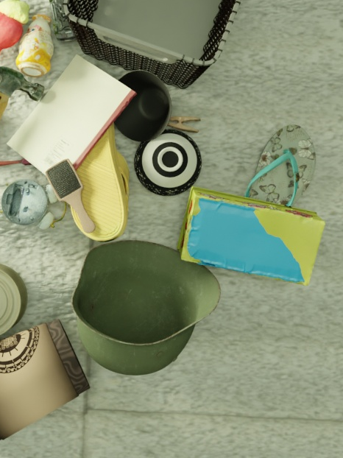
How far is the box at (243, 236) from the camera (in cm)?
114.2
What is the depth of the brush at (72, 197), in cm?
113.8
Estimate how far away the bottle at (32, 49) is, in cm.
121.4
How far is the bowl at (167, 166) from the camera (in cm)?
118.6
